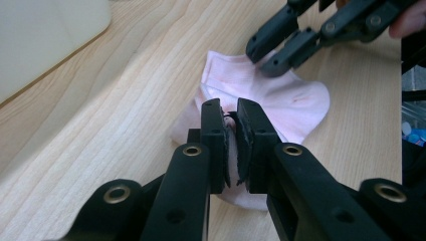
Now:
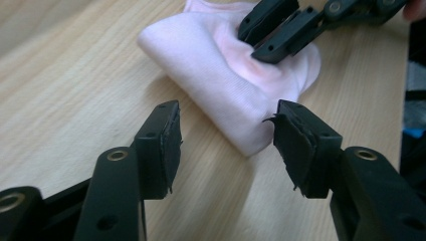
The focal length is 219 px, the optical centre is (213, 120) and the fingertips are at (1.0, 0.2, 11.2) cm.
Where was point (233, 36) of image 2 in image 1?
[247, 76]
